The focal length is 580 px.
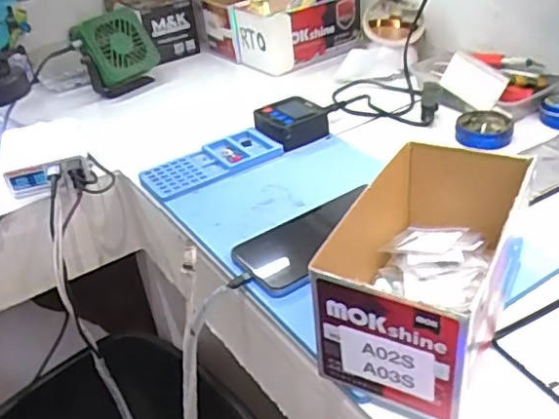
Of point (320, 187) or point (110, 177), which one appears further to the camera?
point (110, 177)

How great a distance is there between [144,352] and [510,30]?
76.7 centimetres

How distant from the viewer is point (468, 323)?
0.301m

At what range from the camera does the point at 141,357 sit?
1032mm

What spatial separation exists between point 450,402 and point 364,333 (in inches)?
2.51

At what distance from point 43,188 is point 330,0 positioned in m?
0.497

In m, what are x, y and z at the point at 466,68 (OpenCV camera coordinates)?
(0.224, -0.169, 0.690)

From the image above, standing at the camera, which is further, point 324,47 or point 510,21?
point 324,47

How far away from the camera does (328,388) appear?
39.6 centimetres

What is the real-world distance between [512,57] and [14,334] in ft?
3.473

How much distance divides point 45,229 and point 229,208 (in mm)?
216

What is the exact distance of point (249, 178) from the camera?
2.016 feet

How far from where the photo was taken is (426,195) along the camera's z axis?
18.37 inches

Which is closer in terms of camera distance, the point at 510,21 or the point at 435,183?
the point at 435,183

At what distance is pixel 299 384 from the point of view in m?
0.442

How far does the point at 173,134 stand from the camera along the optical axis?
954 mm

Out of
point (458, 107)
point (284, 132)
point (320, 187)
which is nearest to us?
point (320, 187)

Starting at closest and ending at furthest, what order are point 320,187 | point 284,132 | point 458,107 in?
1. point 320,187
2. point 284,132
3. point 458,107

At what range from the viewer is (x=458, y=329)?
303mm

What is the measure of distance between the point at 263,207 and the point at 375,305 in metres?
0.263

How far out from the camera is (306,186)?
23.25 inches

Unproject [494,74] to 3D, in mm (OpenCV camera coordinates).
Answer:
(249, -157, 669)

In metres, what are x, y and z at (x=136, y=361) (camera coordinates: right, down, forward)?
(-0.255, 0.270, 1.035)
